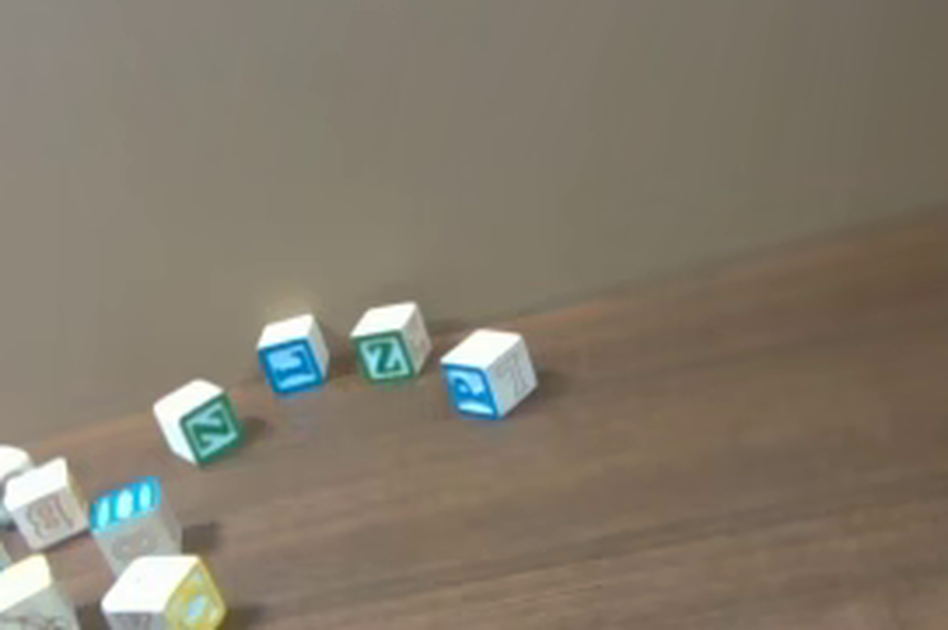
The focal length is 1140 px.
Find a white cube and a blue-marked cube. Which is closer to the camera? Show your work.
White cube: at (484, 365), depth ≈ 52.7 cm
Blue-marked cube: at (292, 348), depth ≈ 62.0 cm
Depths: 52.7 < 62.0
Closer: white cube
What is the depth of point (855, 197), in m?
0.606
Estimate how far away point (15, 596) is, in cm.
46.1
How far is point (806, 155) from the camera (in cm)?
59.7
